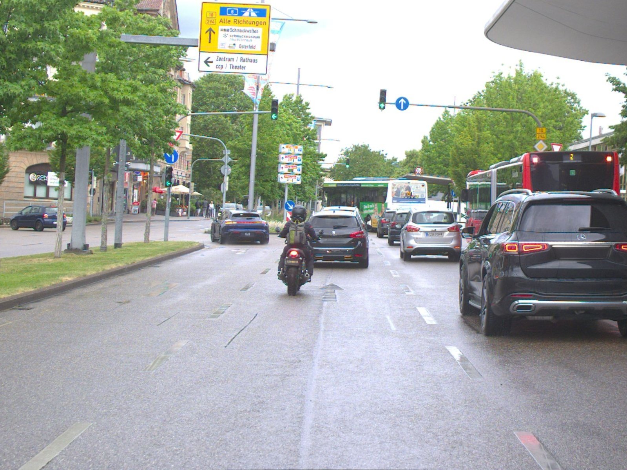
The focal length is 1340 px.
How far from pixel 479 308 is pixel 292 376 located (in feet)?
23.5

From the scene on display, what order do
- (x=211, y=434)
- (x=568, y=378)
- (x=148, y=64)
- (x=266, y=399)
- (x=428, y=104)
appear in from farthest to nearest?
(x=428, y=104)
(x=148, y=64)
(x=568, y=378)
(x=266, y=399)
(x=211, y=434)

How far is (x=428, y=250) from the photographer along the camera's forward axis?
1513 inches

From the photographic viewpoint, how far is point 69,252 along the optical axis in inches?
1343

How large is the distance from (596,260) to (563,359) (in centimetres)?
163

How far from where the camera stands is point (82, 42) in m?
32.3

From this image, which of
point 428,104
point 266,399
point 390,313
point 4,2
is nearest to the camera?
point 266,399

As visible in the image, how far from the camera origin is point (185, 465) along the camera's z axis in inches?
319

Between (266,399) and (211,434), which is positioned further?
(266,399)

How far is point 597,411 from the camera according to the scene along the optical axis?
34.7 ft

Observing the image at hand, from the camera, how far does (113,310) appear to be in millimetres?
19392

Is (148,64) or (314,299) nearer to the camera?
(314,299)

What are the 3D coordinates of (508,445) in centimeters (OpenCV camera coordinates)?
(129, 138, 886)

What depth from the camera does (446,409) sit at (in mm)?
10519

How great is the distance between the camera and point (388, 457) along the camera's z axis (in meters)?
8.38

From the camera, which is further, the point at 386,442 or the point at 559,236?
the point at 559,236

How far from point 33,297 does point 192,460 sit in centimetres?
1272

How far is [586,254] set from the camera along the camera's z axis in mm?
15385

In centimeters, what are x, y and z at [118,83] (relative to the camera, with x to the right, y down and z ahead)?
(-488, -378, 3362)

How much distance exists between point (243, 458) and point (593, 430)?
9.14 feet

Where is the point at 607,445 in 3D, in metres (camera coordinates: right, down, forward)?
(1.98, 1.41, 9.03)

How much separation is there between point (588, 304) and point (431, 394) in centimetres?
452

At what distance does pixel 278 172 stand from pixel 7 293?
193 ft
